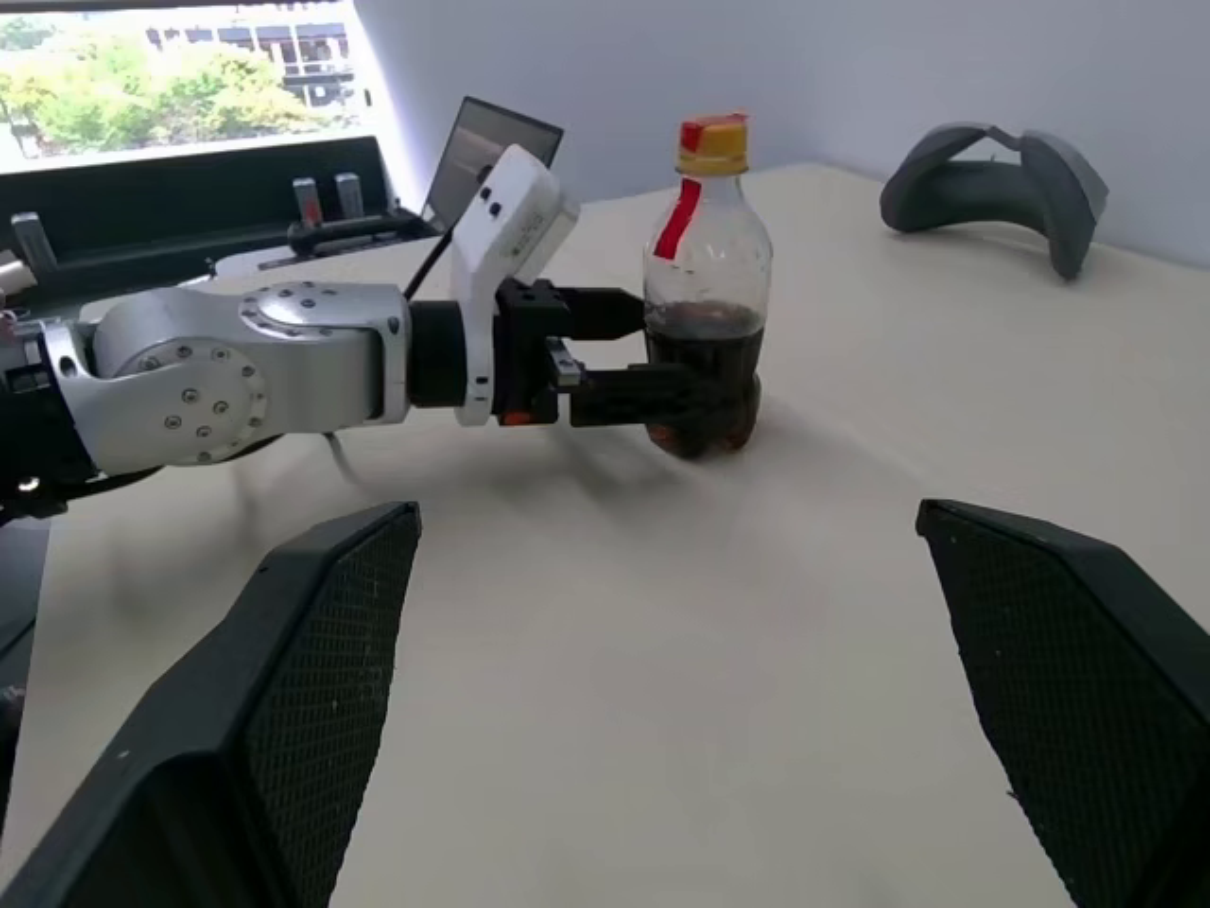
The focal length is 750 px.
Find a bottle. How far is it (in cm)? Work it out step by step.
Location: (708, 265)
Edges: (708, 118), (708, 451)
Span in the image = 451 - 118 = 333 px
Real span ≈ 15.3 cm
Depth = focal length × real span / span in the image = 750 × 15.3 / 333 = 34.5 cm
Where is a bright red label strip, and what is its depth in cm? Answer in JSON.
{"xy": [691, 190], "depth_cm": 32.2}
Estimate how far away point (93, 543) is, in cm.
34.6
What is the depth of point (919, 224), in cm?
62.2
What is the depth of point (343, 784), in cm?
7.4
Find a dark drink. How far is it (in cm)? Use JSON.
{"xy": [715, 339], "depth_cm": 34.0}
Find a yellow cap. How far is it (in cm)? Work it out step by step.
Location: (711, 142)
Edges: (679, 144), (745, 144)
Span in the image = 745 - 679 = 66 px
Real span ≈ 2.7 cm
Depth = focal length × real span / span in the image = 750 × 2.7 / 66 = 30.7 cm
